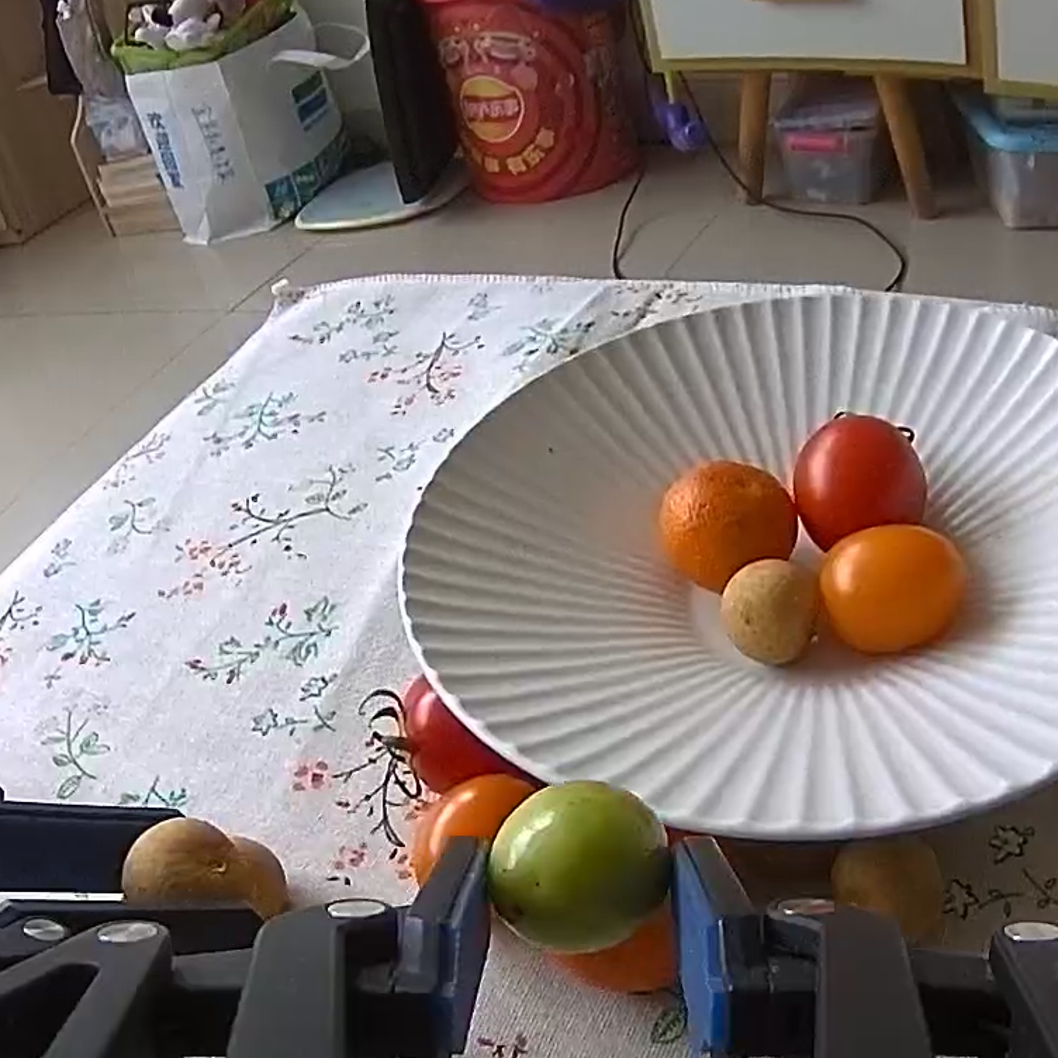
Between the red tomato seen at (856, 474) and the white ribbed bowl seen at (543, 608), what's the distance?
8.9 cm
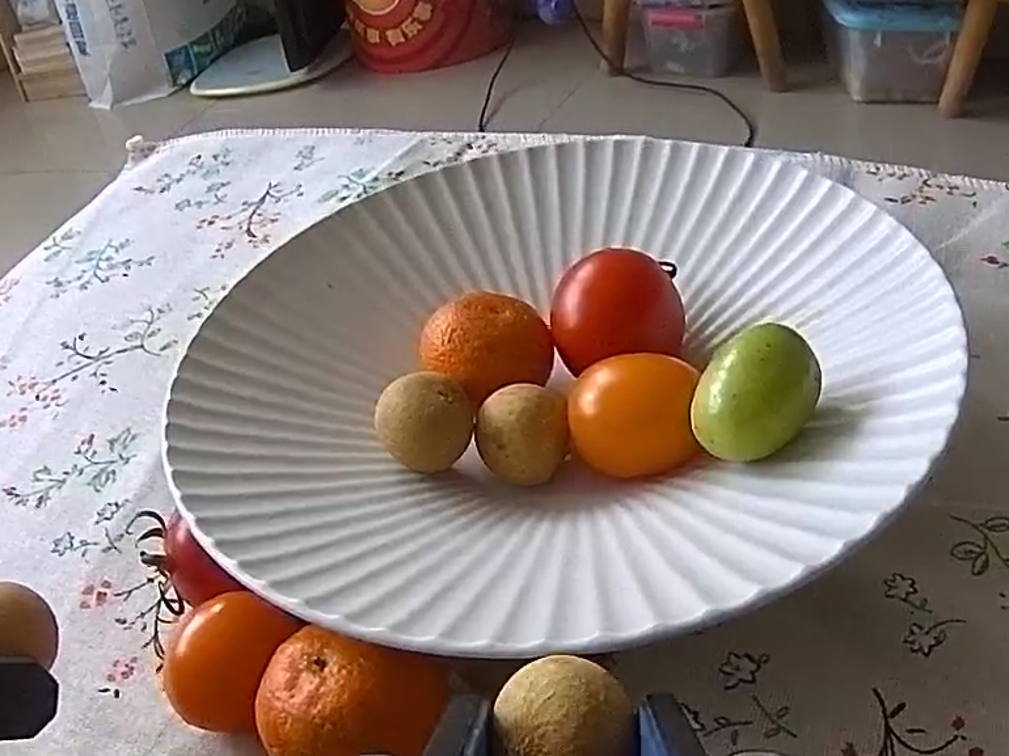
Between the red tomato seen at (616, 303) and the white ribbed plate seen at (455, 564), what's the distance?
8.7 cm
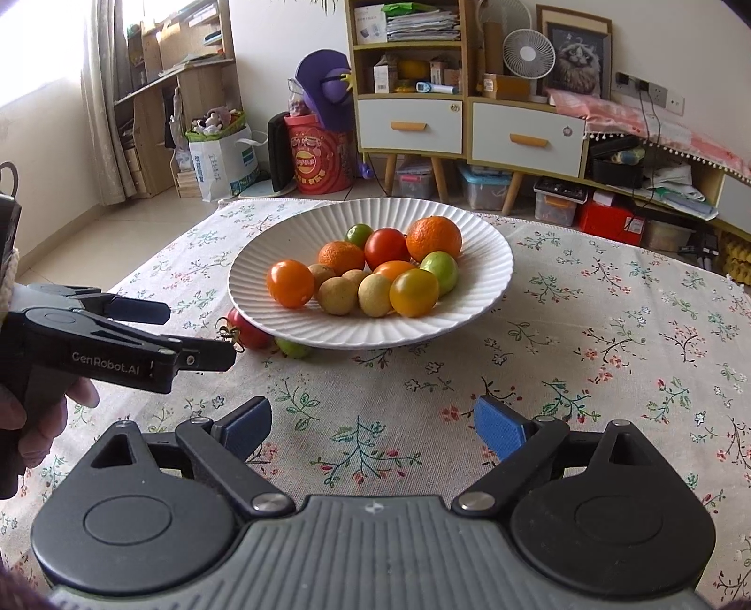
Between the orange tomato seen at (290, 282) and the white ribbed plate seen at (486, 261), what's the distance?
13.7 cm
